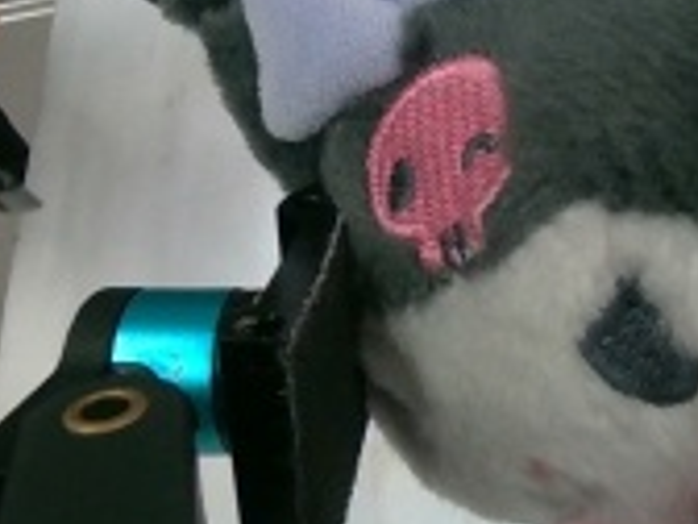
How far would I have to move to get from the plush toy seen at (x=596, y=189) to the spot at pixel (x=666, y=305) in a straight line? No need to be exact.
Close to 9mm.
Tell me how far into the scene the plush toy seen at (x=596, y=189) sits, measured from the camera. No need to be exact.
59mm from the camera.
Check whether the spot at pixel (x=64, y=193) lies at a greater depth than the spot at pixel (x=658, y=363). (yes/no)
yes
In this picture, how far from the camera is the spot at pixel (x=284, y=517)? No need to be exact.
The depth is 75mm.
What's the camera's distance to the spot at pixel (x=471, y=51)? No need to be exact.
About 64mm.
